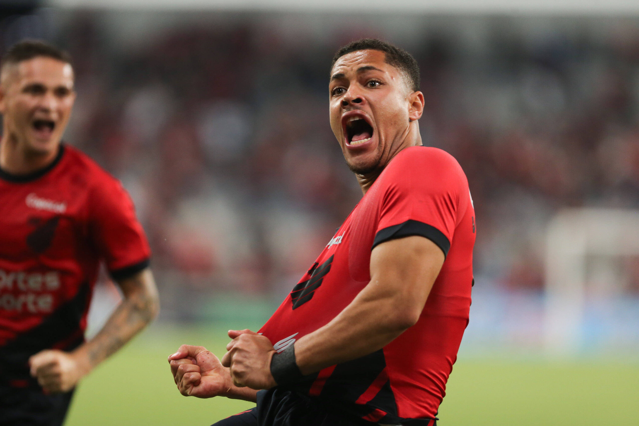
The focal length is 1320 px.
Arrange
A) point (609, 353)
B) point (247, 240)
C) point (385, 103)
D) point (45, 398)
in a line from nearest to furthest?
point (385, 103)
point (45, 398)
point (609, 353)
point (247, 240)

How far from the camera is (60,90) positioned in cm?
786

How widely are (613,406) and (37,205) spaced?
1005cm

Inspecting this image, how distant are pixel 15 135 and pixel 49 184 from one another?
519mm

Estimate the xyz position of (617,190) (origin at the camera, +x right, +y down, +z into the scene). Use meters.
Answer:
(7.07, -0.54, 31.14)

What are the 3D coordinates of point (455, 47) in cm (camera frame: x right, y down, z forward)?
(386, -470, 3734)

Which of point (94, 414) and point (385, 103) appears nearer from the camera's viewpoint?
point (385, 103)

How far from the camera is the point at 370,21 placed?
1433 inches

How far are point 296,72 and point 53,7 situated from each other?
6.94 m

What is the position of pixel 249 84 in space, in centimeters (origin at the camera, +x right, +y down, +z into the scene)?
(-189, -346, 3550)

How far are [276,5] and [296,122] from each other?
3.31m

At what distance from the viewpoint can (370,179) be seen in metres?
5.78

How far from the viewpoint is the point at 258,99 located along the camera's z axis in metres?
35.2

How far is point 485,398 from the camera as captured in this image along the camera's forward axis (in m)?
16.0

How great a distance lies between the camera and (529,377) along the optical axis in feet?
62.3

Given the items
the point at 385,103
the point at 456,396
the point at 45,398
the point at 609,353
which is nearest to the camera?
the point at 385,103

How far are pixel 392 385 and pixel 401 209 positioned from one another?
26.9 inches

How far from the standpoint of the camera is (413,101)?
19.0 feet

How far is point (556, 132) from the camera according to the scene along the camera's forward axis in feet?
112

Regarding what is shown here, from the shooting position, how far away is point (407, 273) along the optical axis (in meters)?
4.11

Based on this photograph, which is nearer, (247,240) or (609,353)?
(609,353)

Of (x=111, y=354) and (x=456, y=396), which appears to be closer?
(x=111, y=354)

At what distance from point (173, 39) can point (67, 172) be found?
2937cm
